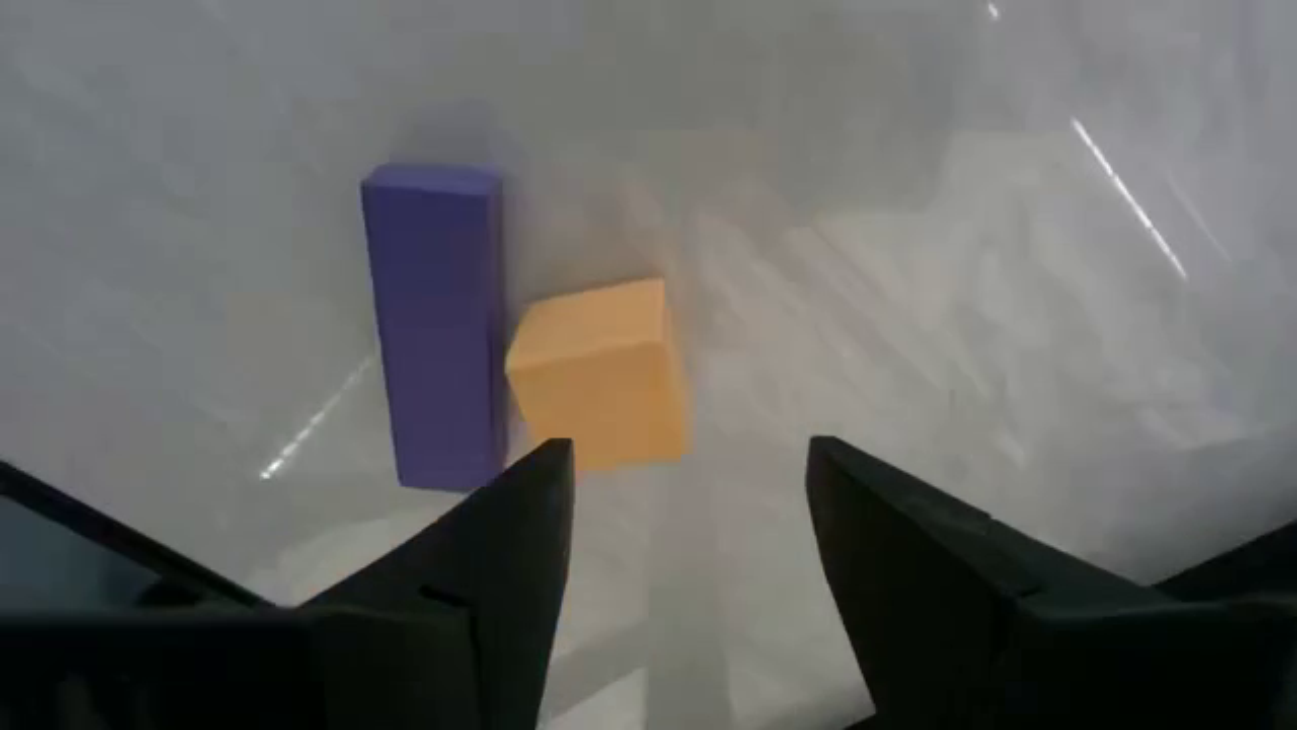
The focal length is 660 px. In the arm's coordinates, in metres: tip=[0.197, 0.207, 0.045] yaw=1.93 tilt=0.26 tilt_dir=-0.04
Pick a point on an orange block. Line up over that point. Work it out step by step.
Orange block: at (598, 376)
Where the gripper would land: (713, 328)
Gap right in the image ≈ -0.020 m
Gap up in the image ≈ 0.006 m (measured parallel to the ground, though from here the point appears below the landing spot)
Image right, in the arm's axes = (cos(yaw), sin(yaw)) = (cos(1.93), sin(1.93)) = (-0.352, 0.936)
Image up, in the arm's axes = (-sin(yaw), cos(yaw)) = (-0.936, -0.352)
Move = gap right × image right + gap up × image up = -0.020 × (-0.352, 0.936) + 0.006 × (-0.936, -0.352) = (0.001, -0.021) m
Goal = tip + move = (0.197, 0.207) + (0.001, -0.021) = (0.198, 0.186) m
Length of the move = √(0.001² + (-0.021)²) = 0.021 m
Lined up before moving (within 0.02 m)? 0.021 ≥ 0.02, so no
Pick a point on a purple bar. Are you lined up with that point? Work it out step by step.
Purple bar: at (432, 323)
Where the gripper would land: (713, 328)
Gap right in the image ≈ -0.055 m
Gap up in the image ≈ 0.009 m
Image right, in the arm's axes = (cos(yaw), sin(yaw)) = (cos(1.93), sin(1.93)) = (-0.352, 0.936)
Image up, in the arm's axes = (-sin(yaw), cos(yaw)) = (-0.936, -0.352)
Move = gap right × image right + gap up × image up = -0.055 × (-0.352, 0.936) + 0.009 × (-0.936, -0.352) = (0.011, -0.055) m
Goal = tip + move = (0.197, 0.207) + (0.011, -0.055) = (0.208, 0.152) m
Length of the move = √(0.011² + (-0.055)²) = 0.056 m
Lined up (within 0.02 m)? 0.056 ≥ 0.02, so no
